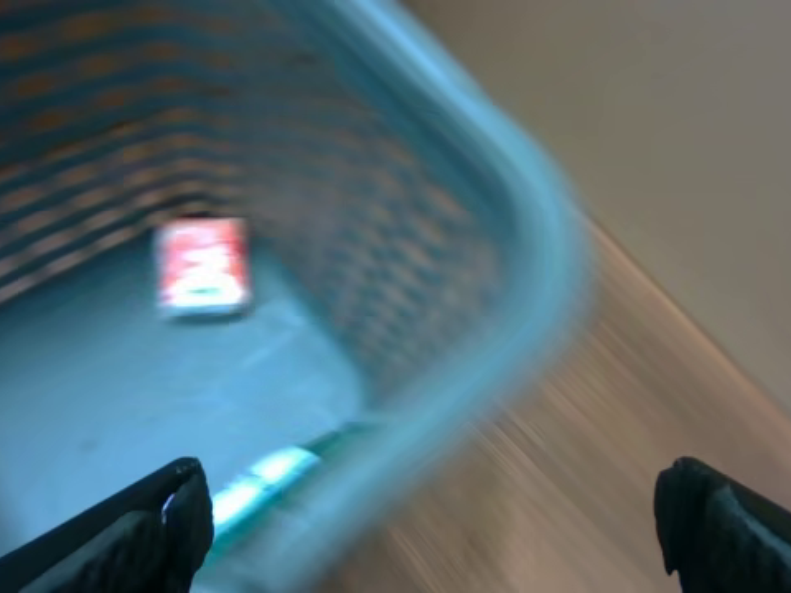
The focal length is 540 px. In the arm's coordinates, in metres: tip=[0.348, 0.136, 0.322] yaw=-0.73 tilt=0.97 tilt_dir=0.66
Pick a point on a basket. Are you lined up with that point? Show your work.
Basket: pixel (119, 116)
Spot straight below the gripper: (381, 519)
Offset right in the picture: about -0.156 m
Offset up in the picture: about 0.232 m
Picture right, in the arm's axes = (cos(yaw), sin(yaw)) = (cos(-0.73), sin(-0.73)) = (0.745, -0.667)
Picture up, in the arm's axes = (-sin(yaw), cos(yaw)) = (0.667, 0.745)
Move = offset right * picture right + offset up * picture up = -0.156 * (0.745, -0.667) + 0.232 * (0.667, 0.745) = (0.039, 0.277) m
Goal = tip + move = (0.348, 0.136) + (0.039, 0.277) = (0.387, 0.413) m
Length of the move = sqrt(0.039^2 + 0.277^2) = 0.280 m
Lined up (within 0.02 m)? 0.280 >= 0.02, so no
